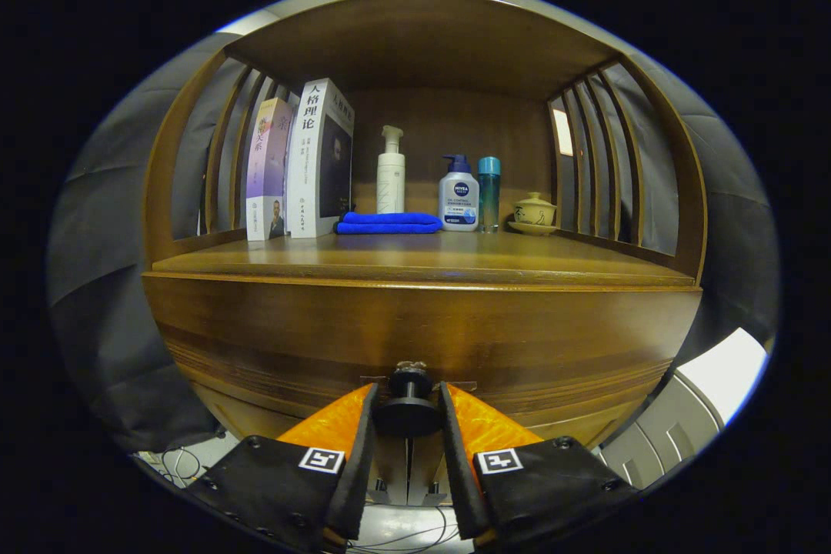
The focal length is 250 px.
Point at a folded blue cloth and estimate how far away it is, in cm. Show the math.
Position in the image: (388, 223)
Edges: (338, 223), (441, 223)
Size in the image = 441 - 338 = 103 px
Actual size ≈ 13.3 cm
Depth = focal length × actual size / size in the image = 250 × 13.3 / 103 = 32.3 cm
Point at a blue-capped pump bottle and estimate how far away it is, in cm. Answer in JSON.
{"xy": [459, 196], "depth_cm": 34.7}
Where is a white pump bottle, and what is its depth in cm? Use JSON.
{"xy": [391, 173], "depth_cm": 34.2}
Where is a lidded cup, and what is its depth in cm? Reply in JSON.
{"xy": [534, 213], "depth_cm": 36.1}
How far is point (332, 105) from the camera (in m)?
0.241
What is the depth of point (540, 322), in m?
0.137
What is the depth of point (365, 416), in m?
0.103
